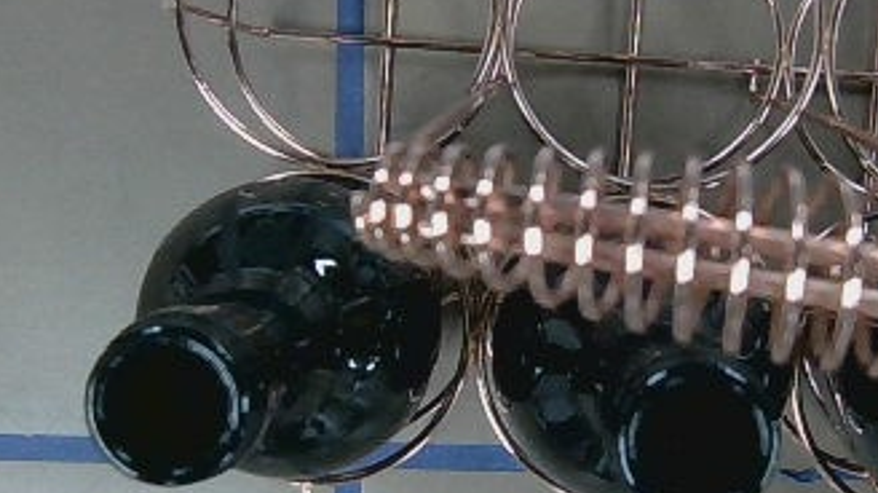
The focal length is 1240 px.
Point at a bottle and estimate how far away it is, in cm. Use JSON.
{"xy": [277, 352], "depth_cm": 21.4}
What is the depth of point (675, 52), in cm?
44.2
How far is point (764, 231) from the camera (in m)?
0.132
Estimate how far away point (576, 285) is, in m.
0.130
